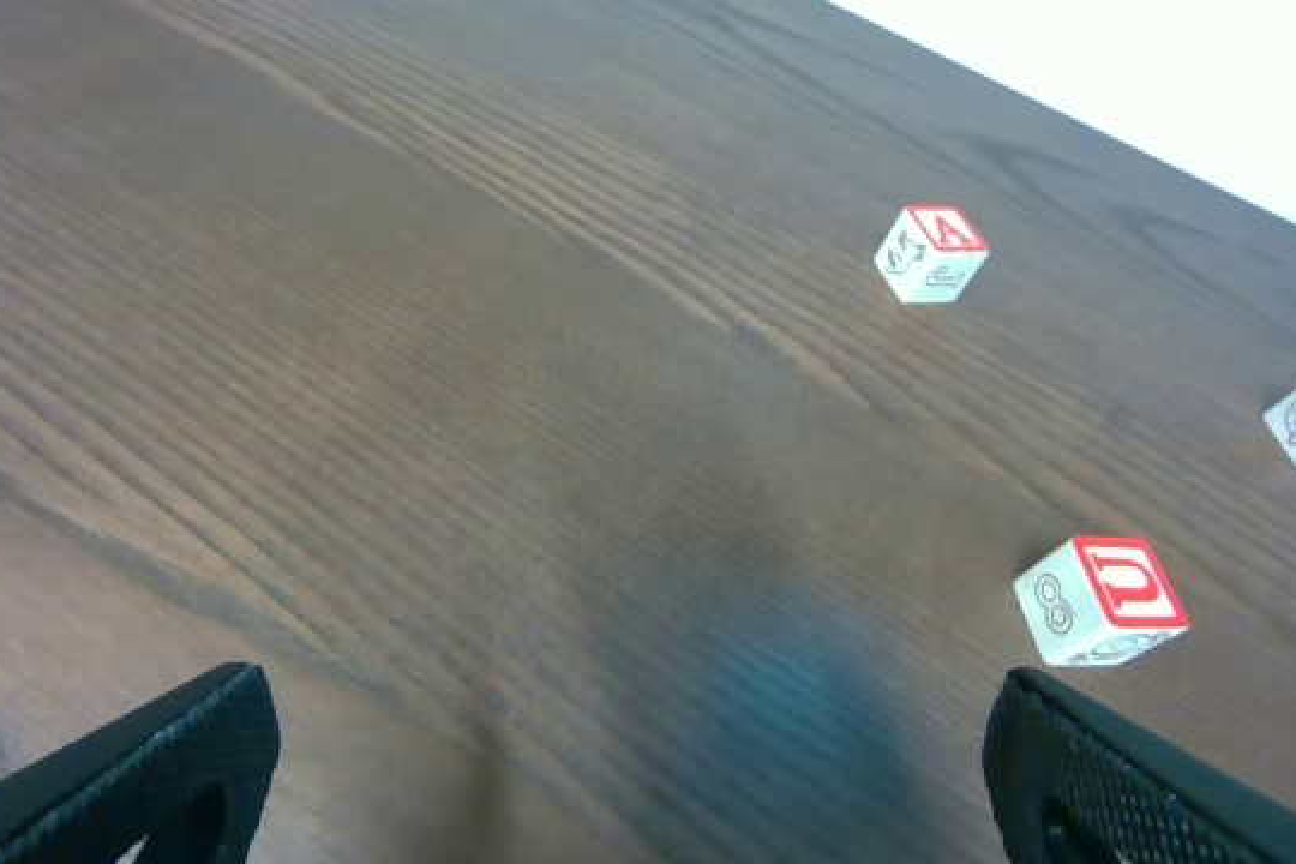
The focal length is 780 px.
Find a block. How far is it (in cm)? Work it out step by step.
Position in the image: (1095, 596)
Edge pixels: (1032, 633), (1161, 568)
Size in pixels = sqrt((1161 - 1032)**2 + (633 - 568)**2) = 144 px
True size ~ 4.3 cm
Depth = focal length * true size / size in pixels = 780 * 4.3 / 144 = 23.3 cm
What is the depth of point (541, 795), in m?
0.19
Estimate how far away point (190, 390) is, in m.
0.23
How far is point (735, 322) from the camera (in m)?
0.31
